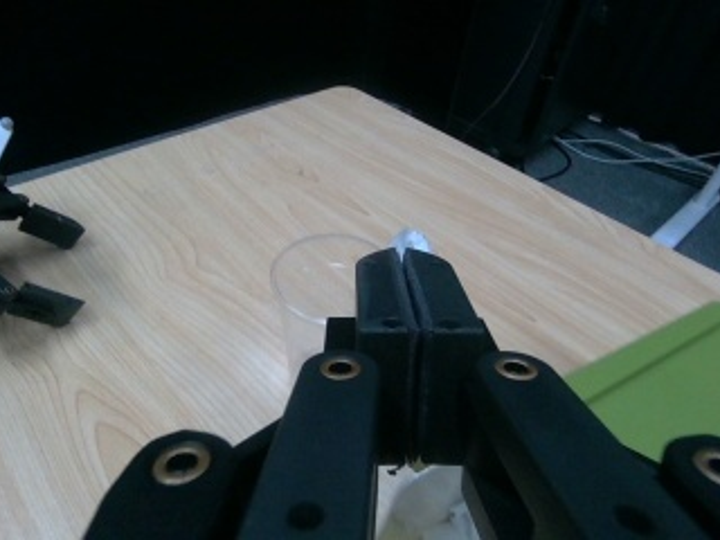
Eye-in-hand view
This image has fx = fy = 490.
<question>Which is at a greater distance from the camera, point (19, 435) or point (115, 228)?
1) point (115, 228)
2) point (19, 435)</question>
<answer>1</answer>
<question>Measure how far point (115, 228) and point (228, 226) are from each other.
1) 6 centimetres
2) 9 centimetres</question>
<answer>2</answer>
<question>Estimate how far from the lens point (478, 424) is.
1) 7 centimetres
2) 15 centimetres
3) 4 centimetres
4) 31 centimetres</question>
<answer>1</answer>
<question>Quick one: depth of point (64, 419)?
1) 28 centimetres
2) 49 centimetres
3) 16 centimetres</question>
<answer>1</answer>
